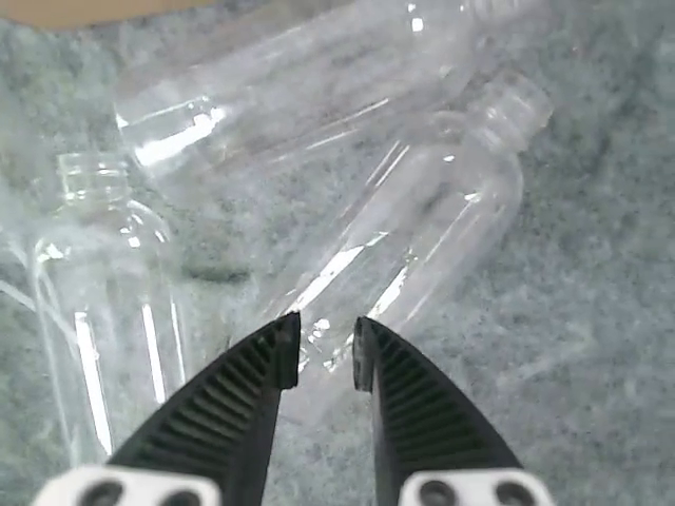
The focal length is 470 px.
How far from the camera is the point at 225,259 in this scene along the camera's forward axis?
0.554 ft

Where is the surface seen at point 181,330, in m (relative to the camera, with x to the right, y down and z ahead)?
(-0.062, 0.028, 0.177)

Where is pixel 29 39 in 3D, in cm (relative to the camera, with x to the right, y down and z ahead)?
(-11.6, -7.8, 17.1)

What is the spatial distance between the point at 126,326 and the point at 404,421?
0.421ft

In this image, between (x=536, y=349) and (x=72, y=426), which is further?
(x=72, y=426)

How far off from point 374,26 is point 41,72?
12.3cm

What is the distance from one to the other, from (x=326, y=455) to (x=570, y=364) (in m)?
0.090

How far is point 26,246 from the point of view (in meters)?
0.183

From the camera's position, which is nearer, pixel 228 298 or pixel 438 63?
pixel 438 63

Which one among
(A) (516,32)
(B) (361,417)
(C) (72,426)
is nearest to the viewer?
(A) (516,32)

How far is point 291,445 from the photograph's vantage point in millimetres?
173

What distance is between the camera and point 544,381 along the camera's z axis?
0.513 ft

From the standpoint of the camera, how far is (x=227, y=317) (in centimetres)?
17.3

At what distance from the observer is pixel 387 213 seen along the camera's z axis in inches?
6.06

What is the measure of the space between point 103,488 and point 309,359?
96 millimetres

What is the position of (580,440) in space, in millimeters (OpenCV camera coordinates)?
(77, 62, 159)

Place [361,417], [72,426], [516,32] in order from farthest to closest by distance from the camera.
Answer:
[72,426], [361,417], [516,32]

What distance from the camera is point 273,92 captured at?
0.512ft

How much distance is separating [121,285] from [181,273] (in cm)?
2.6

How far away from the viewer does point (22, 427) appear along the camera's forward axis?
0.194 m

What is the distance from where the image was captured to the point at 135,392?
0.185m

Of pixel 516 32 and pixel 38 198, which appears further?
pixel 38 198

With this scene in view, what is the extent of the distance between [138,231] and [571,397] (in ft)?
0.529
